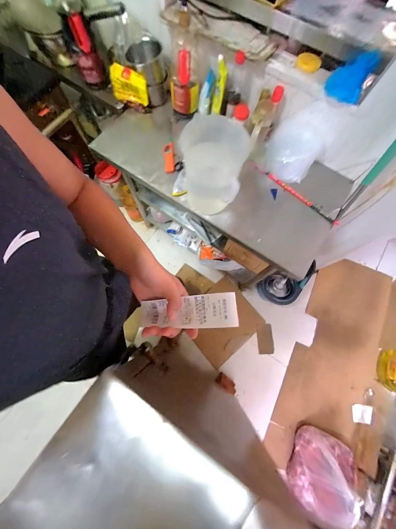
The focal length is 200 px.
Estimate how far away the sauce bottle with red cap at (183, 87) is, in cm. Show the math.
Opposite edges: (185, 48), (185, 117)
Real span ~ 27.6 cm
Span in the image = 117 - 48 = 69 px
Distance = focal length * real span / span in the image = 200 * 27.6 / 69 = 80.0 cm
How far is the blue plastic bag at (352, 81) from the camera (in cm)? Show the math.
Opposite edges: (366, 51), (338, 102)
Real span ~ 18.8 cm
Span in the image = sqrt((366 - 338)**2 + (102 - 51)**2) = 58 px
Distance = focal length * real span / span in the image = 200 * 18.8 / 58 = 64.8 cm
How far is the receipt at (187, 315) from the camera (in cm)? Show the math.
Opposite edges: (140, 314), (237, 309)
Real span ~ 16.8 cm
Span in the image = sqrt((237 - 140)**2 + (314 - 309)**2) = 97 px
Distance = focal length * real span / span in the image = 200 * 16.8 / 97 = 34.6 cm
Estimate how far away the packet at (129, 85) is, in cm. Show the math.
Opposite edges: (113, 62), (147, 106)
Real span ~ 22.7 cm
Span in the image = sqrt((147 - 113)**2 + (106 - 62)**2) = 56 px
Distance = focal length * real span / span in the image = 200 * 22.7 / 56 = 81.1 cm
